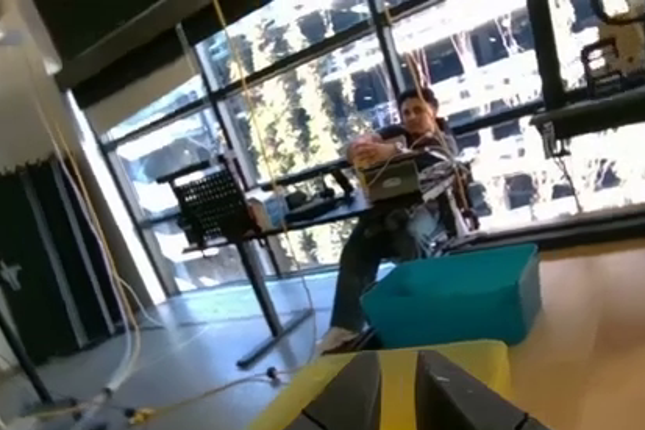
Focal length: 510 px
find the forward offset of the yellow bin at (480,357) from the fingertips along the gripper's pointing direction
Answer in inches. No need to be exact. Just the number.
10
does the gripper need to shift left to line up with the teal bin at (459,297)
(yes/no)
no
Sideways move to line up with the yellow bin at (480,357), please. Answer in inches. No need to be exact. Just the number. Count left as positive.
-3
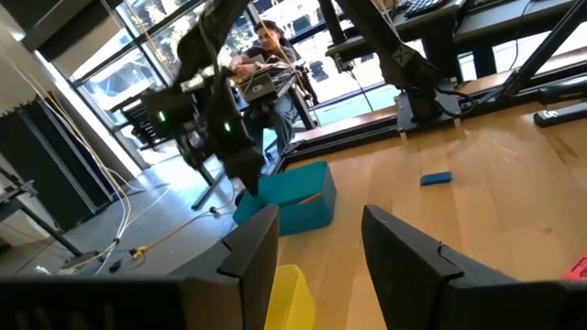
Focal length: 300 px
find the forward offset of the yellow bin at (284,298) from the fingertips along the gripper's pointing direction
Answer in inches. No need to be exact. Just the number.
9
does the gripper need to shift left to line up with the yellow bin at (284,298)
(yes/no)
yes
